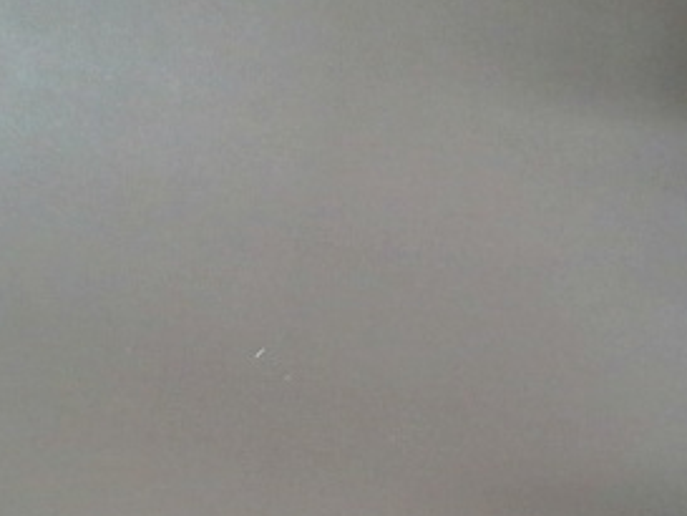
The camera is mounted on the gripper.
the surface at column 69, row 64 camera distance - 21.9 inches
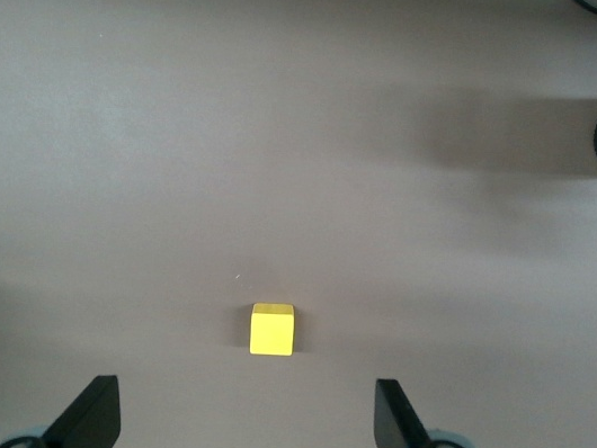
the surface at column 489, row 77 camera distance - 21.4 inches
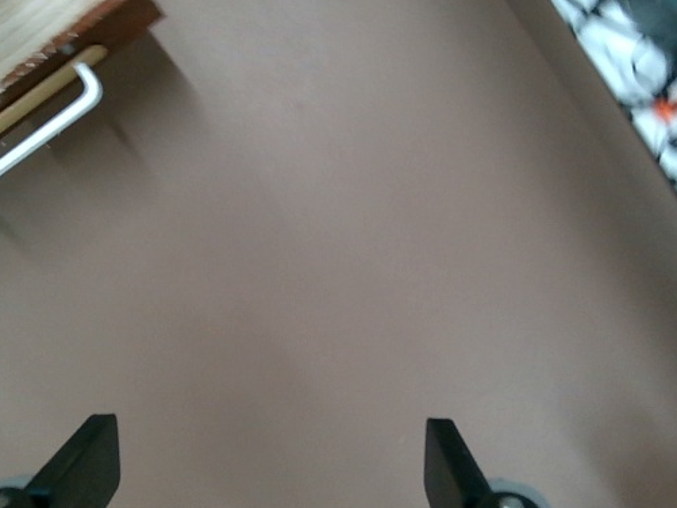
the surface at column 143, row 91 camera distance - 22.5 inches
